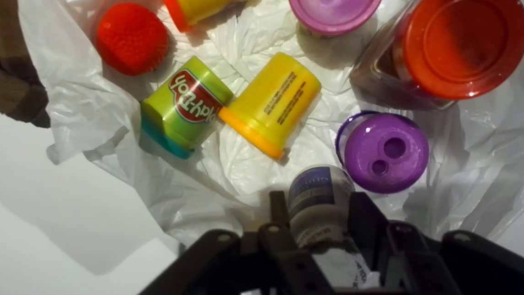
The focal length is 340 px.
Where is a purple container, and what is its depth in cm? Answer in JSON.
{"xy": [387, 154], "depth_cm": 18.6}
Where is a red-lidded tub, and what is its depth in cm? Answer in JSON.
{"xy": [464, 46], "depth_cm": 12.5}
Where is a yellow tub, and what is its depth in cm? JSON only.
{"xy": [279, 99], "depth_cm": 20.3}
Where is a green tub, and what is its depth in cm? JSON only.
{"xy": [188, 103], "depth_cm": 21.0}
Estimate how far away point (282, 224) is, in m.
0.130
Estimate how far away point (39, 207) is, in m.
0.301
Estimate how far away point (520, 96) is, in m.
0.191
